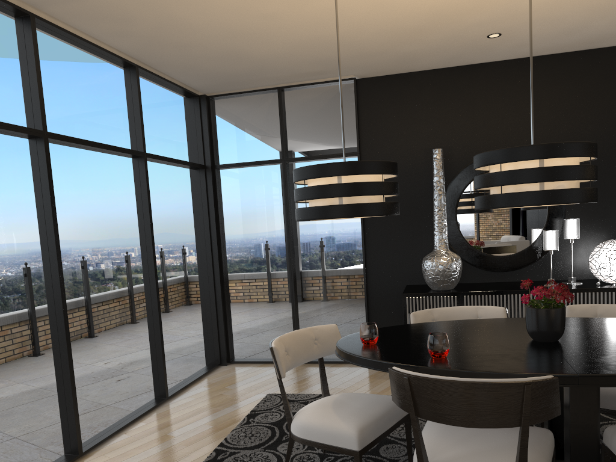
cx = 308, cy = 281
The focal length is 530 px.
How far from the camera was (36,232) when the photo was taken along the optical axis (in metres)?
3.17

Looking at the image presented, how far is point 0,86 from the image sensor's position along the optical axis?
9.67 ft

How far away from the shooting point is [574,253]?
4.73 meters

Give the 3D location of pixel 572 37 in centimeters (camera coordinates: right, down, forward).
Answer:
(209, -193, 419)

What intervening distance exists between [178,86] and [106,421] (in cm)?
297

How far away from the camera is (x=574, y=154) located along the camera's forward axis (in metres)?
2.25

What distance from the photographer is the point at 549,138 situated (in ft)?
15.3

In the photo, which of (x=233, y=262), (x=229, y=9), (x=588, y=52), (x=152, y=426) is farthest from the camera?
(x=233, y=262)

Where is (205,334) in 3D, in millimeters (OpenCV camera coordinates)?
(-1026, 523, 5311)

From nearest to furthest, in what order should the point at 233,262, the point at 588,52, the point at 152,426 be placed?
the point at 152,426 → the point at 588,52 → the point at 233,262

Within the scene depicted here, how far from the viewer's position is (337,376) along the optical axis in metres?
4.88

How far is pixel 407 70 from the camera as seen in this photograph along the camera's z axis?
4.82 metres

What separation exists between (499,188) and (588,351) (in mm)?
822

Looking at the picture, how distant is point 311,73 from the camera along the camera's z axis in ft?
15.5

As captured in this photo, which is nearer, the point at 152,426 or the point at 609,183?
the point at 152,426

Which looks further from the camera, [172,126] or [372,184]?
[172,126]

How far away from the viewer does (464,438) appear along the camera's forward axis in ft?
7.49

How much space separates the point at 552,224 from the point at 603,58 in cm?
144

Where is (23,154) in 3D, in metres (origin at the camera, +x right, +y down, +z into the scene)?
(-1.65, -0.74, 3.09)

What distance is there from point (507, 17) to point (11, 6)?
313 centimetres

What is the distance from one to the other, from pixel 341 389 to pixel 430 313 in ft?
4.47

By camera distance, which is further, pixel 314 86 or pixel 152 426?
pixel 314 86

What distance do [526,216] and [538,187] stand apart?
2.62 metres
